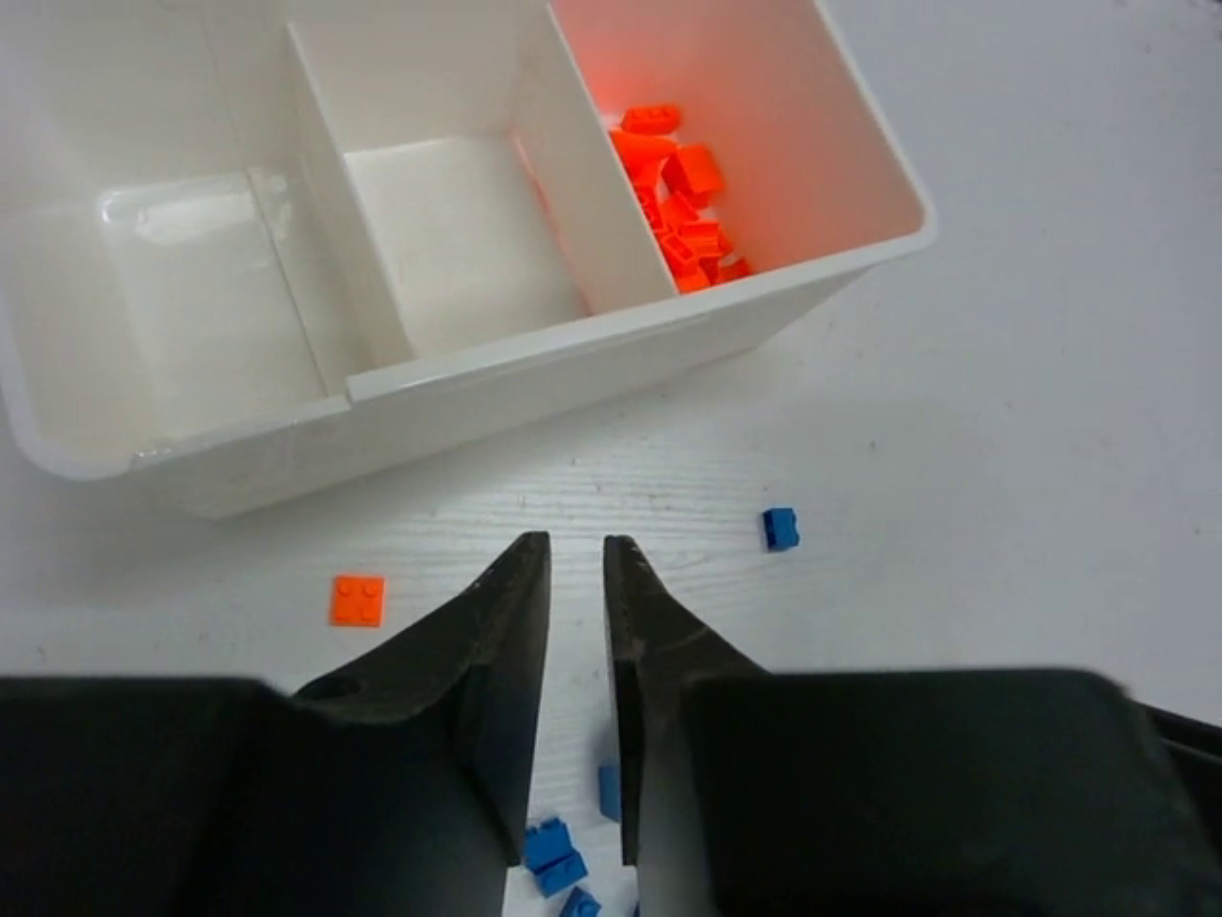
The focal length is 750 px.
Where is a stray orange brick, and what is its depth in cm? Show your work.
Pixel: (356, 600)
Opposite edges: (331, 600), (385, 602)
Span in pixels = √((385 − 331)² + (602 − 600)²) = 54 px
Actual span ≈ 1.7 cm
Depth = focal length × actual span ÷ span in pixels = 750 × 1.7 ÷ 54 = 23.6 cm
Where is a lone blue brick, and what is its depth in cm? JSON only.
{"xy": [779, 528], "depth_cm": 30.0}
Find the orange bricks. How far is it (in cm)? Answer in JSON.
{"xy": [680, 191], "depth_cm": 32.2}
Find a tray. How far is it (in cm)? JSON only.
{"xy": [535, 390], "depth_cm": 23.3}
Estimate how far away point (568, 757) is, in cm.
25.8
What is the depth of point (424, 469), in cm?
27.0
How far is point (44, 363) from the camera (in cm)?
16.8
